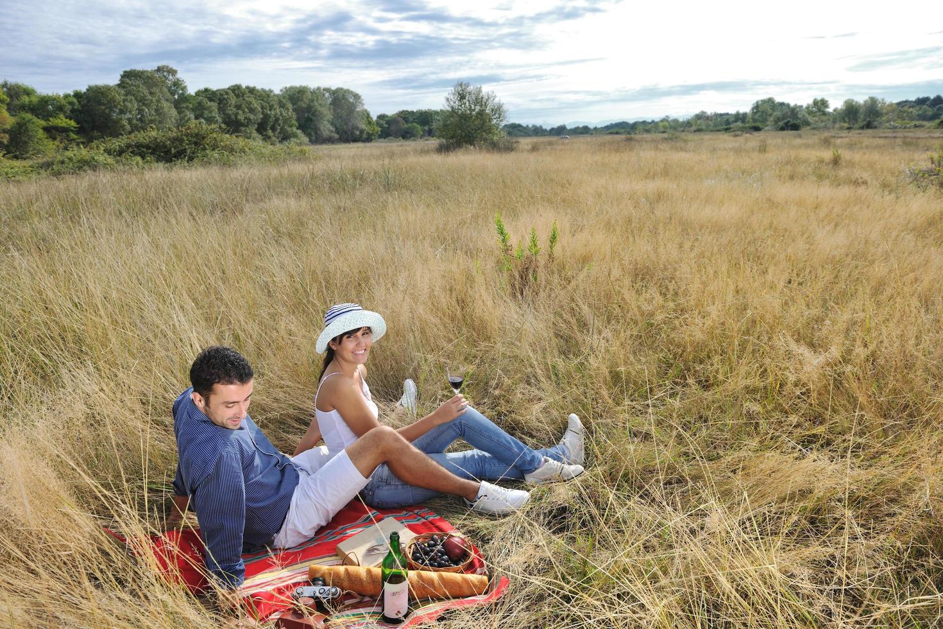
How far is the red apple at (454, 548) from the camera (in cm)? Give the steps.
Opposite edges: (450, 534), (462, 560)
True size ≈ 13.0 cm
Apparent size = sqrt((462 - 450)^2 + (560 - 534)^2) = 29 px
Focal length ≈ 520 px
Depth = focal length * true size / apparent size = 520 * 13.0 / 29 = 233.1 cm
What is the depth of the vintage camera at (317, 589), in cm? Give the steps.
Opposite edges: (295, 588), (341, 593)
True size ≈ 18.6 cm
Apparent size = sqrt((341 - 295)^2 + (593 - 588)^2) = 46 px
Depth = focal length * true size / apparent size = 520 * 18.6 / 46 = 210.3 cm
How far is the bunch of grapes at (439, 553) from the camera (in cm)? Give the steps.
Opposite edges: (410, 550), (468, 552)
True size ≈ 25.8 cm
Apparent size = sqrt((468 - 410)^2 + (552 - 550)^2) = 58 px
Depth = focal length * true size / apparent size = 520 * 25.8 / 58 = 231.3 cm
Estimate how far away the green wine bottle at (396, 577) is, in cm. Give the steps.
Opposite edges: (393, 531), (395, 623)
True size ≈ 35.7 cm
Apparent size = sqrt((395 - 393)^2 + (623 - 531)^2) = 92 px
Depth = focal length * true size / apparent size = 520 * 35.7 / 92 = 201.8 cm
